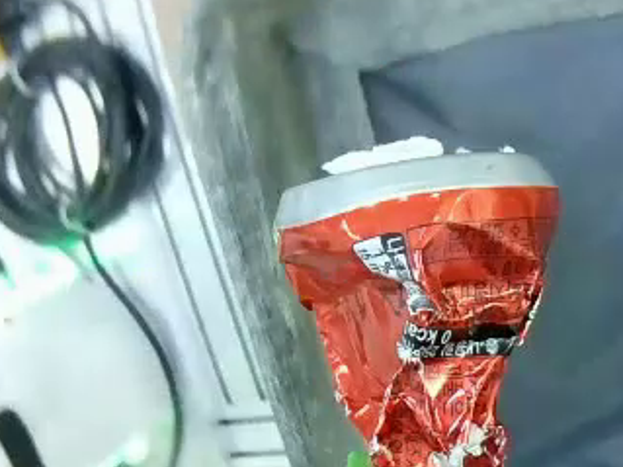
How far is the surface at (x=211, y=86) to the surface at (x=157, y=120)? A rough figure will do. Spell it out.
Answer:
Eleven inches.
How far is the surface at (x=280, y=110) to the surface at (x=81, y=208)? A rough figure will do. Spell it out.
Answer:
Eleven inches.
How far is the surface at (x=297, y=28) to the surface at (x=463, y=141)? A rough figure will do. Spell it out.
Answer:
Three inches.
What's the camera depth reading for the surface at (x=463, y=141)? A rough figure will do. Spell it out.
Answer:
Ten inches.
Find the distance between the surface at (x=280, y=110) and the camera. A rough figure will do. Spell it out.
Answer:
Ten inches.
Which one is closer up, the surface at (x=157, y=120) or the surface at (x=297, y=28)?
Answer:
The surface at (x=297, y=28).
